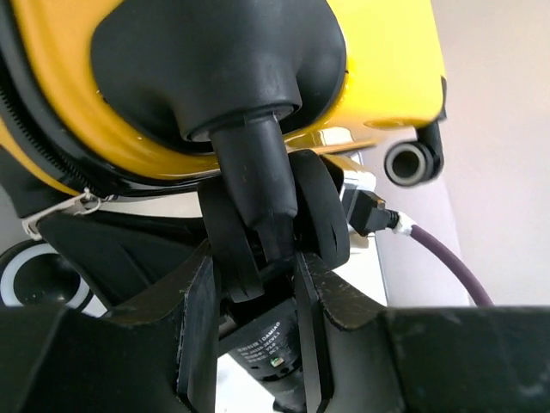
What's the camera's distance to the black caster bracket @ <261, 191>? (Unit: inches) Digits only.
4.9
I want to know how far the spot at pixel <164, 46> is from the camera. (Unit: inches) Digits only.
4.7
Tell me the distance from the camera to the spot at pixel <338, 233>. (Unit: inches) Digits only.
5.5
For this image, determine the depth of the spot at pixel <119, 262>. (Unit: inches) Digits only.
6.6
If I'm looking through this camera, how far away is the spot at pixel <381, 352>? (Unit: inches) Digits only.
1.2
